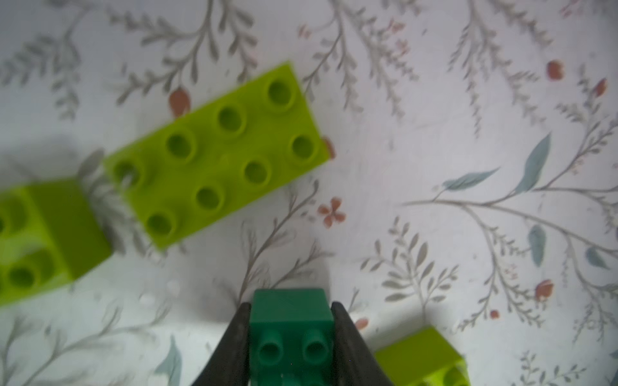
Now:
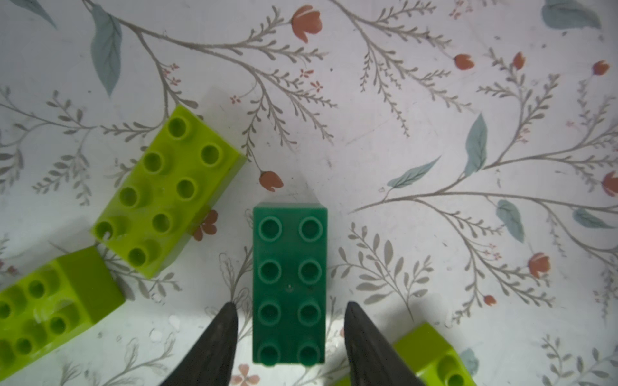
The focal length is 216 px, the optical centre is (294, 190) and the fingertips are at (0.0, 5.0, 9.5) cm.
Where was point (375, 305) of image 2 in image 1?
[394, 304]
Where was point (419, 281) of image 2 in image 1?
[441, 287]
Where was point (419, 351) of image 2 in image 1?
[429, 355]
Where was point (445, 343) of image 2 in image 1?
[454, 352]
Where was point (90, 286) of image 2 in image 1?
[70, 232]
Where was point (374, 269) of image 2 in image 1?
[403, 268]
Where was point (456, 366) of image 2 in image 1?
[464, 376]
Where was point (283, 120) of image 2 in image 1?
[354, 78]
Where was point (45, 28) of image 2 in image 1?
out of view
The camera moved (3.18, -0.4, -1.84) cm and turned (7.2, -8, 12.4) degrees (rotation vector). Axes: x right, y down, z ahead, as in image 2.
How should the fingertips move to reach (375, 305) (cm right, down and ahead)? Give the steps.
Match in image 1: (394, 304)
Lens distortion: small
Corrected for the turn = (394, 304) rotated by (-7.2, 8, -12.4) degrees = (473, 321)
Disparity in x = 473 - 375 = 98 px
Pixels from centre = 473 - 294 = 179 px
Depth = (focal length * move right - pixels from centre * move ahead) / disparity = (216 * 3.18 - 179 * (-1.84)) / 98 = (686.88 - (-329.36)) / 98 = 1016.24 / 98 = 10.4 cm
Right of the camera ≈ 3.9 cm
Down from the camera ≈ 5.2 cm
Offset = (right, down, depth) - fingertips = (3.9, 5.2, 10.4) - (0.0, 5.0, 9.5) = (3.9, 0.2, 0.9) cm
Between the fingers? maybe
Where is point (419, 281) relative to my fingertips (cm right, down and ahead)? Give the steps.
Match in image 1: (441, 287)
Lens distortion: small
Corrected for the turn = (441, 287) rotated by (-7.2, 8, -12.4) degrees = (527, 292)
Disparity in x = 527 - 419 = 108 px
Pixels from centre = 527 - 294 = 233 px
Depth = (focal length * move right - pixels from centre * move ahead) / disparity = (216 * 3.18 - 233 * (-1.84)) / 108 = (686.88 - (-428.72)) / 108 = 1115.6 / 108 = 10.3 cm
Right of the camera ≈ 6.0 cm
Down from the camera ≈ 4.1 cm
Offset = (right, down, depth) - fingertips = (6.0, 4.1, 10.3) - (0.0, 5.0, 9.5) = (6.0, -0.9, 0.8) cm
Between the fingers? no
